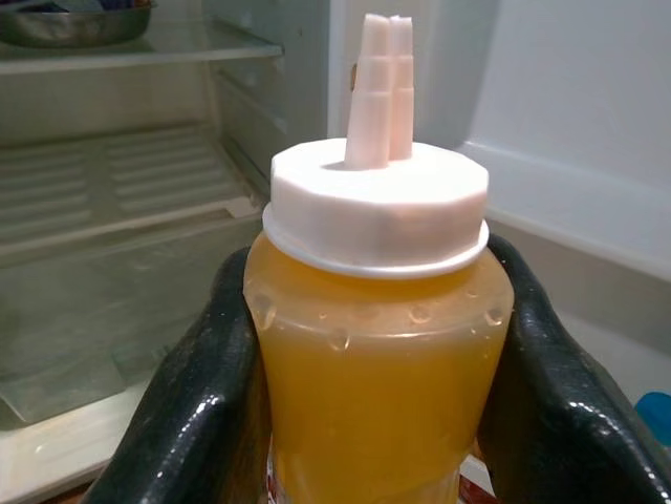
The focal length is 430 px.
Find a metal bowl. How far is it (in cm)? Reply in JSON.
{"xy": [73, 30], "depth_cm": 36.1}
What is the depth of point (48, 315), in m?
0.442
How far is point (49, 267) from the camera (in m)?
0.409
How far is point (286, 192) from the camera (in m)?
0.062
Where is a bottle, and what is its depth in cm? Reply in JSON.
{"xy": [379, 294], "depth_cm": 6.0}
